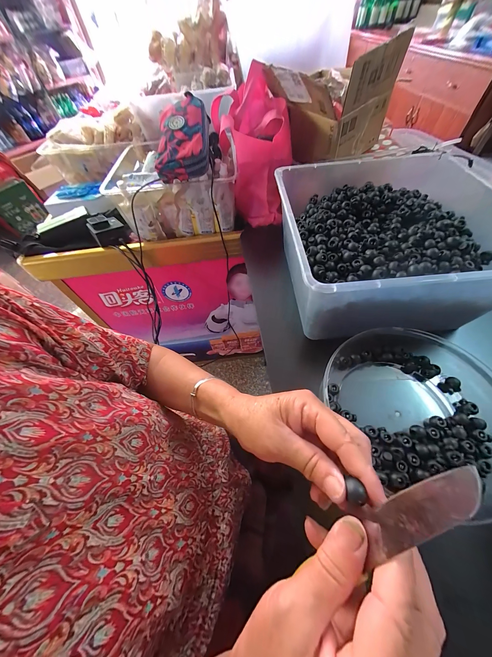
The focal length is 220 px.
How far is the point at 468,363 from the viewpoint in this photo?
282 millimetres

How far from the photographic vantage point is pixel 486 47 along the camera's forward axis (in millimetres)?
1124

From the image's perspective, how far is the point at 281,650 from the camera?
0.114 m

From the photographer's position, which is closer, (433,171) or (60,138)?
(433,171)

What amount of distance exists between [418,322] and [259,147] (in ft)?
1.365

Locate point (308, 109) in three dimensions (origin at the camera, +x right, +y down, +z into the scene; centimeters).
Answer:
(12.3, -43.4, 44.3)

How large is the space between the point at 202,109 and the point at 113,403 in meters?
0.601

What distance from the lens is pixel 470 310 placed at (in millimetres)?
301

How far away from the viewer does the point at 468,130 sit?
1460 millimetres

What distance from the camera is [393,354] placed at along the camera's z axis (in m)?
0.320

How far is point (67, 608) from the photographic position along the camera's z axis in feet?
0.458

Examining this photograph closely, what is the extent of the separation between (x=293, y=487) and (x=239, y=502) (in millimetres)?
128

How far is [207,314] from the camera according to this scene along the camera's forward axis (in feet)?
2.688

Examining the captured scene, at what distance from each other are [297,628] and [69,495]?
16.5cm

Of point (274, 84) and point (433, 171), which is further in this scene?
point (274, 84)

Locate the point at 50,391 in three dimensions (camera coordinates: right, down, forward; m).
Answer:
(-0.153, 0.049, 0.176)

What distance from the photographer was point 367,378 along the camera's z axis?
423mm

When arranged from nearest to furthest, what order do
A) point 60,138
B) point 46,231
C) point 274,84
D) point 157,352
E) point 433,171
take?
1. point 157,352
2. point 433,171
3. point 274,84
4. point 46,231
5. point 60,138

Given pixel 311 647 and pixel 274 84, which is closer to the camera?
pixel 311 647

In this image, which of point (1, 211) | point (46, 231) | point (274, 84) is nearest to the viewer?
point (274, 84)

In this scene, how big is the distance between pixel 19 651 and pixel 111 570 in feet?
0.171

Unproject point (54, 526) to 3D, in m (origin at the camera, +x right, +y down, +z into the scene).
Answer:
(-0.127, 0.131, 0.148)

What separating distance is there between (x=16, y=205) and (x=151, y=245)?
5.699ft
